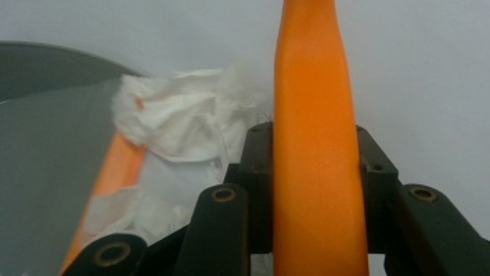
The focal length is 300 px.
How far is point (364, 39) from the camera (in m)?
0.195
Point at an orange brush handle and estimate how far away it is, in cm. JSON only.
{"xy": [320, 223], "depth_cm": 7.2}
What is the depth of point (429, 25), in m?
0.199
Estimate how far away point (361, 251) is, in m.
0.071
